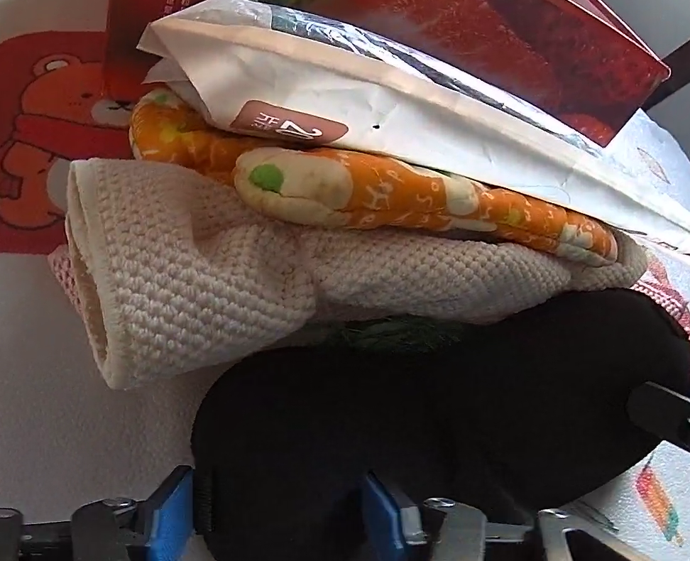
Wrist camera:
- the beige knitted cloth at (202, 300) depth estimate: 5.2 inches
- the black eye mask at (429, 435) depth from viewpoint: 7.4 inches
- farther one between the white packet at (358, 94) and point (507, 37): point (507, 37)
